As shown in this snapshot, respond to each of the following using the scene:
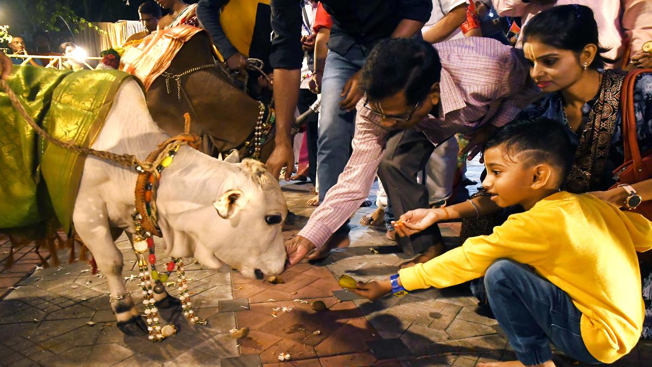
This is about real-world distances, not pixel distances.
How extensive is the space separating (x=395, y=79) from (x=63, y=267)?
3164mm

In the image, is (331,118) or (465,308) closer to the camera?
(465,308)

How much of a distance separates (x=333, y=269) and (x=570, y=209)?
2106 mm

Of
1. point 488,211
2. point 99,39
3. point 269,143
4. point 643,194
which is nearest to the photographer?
point 643,194

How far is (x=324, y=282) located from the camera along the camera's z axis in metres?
3.45

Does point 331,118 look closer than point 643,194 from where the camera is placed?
No

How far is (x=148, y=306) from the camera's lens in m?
2.58

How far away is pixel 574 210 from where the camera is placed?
76.4 inches

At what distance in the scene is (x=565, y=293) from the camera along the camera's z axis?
2.00m

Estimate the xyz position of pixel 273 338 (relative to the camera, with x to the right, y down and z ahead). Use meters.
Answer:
(-0.31, 0.90, 2.66)

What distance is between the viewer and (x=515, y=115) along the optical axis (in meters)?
3.07

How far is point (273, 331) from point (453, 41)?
220 cm

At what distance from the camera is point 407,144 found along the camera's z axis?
3.23 metres

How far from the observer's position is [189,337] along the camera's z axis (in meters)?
2.68

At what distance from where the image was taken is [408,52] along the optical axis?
2.59m

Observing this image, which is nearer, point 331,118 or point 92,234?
point 92,234

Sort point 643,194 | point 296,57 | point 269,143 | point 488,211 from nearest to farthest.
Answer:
point 643,194
point 488,211
point 296,57
point 269,143

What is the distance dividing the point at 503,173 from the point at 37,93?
2438mm

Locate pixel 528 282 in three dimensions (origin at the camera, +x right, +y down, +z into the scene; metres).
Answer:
(0.90, 0.44, 2.04)

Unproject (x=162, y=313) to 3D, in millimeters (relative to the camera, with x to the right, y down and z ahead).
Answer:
(-1060, 840, 2965)

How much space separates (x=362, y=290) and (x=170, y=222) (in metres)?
1.10

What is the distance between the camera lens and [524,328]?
215 cm

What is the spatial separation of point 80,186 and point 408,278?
1775mm
